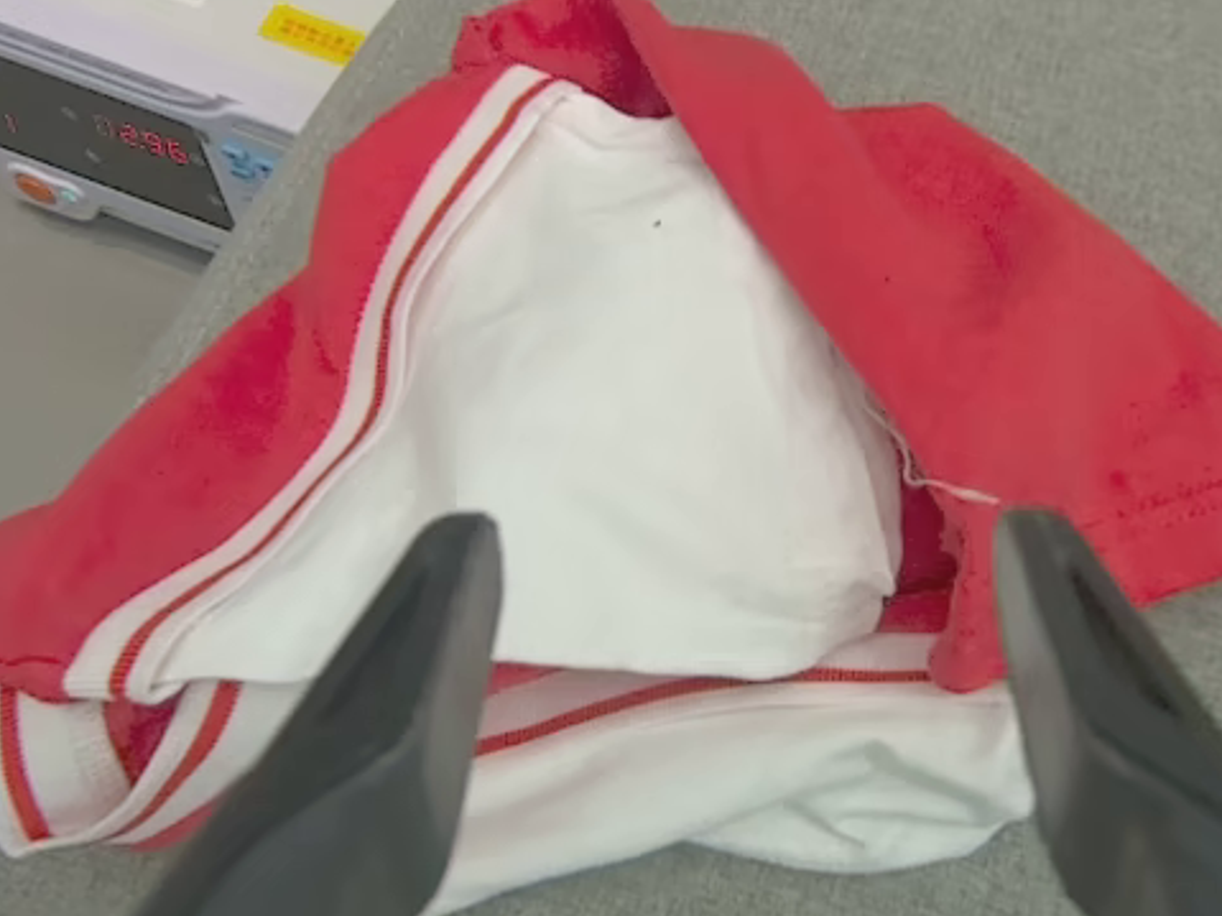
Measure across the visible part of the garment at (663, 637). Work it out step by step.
Physical size ≈ 16.5 cm
Endpoints: (294, 279), (896, 863)
Size in pixels = sqrt((896 - 294)^2 + (863 - 279)^2) = 839 px
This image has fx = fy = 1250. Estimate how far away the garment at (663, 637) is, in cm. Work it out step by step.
Distance from the camera = focal length * physical size / size in pixels = 1250 * 16.5 / 839 = 24.6 cm
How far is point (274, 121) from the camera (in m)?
0.559
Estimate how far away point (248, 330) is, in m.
0.262
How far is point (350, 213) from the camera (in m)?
0.256
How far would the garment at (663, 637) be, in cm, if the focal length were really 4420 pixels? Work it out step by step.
Distance from the camera = focal length * physical size / size in pixels = 4420 * 16.5 / 839 = 86.9 cm
